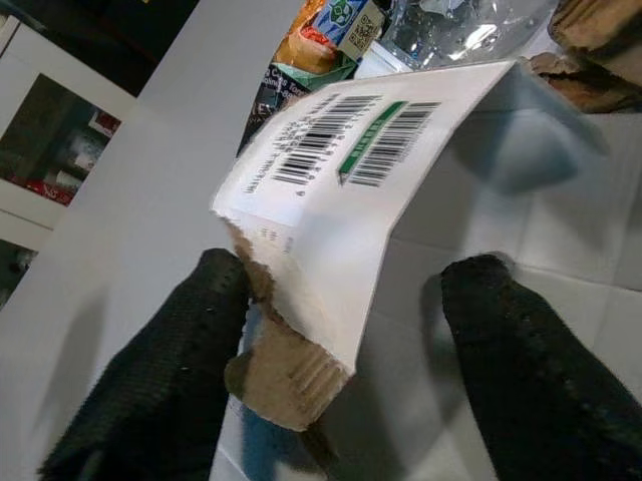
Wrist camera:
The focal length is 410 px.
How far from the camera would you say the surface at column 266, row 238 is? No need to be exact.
about 10 centimeters

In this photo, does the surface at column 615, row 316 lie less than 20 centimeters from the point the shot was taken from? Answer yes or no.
yes

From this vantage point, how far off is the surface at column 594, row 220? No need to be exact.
about 9 centimeters

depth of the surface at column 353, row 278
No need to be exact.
about 8 centimeters

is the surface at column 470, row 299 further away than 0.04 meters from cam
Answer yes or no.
yes

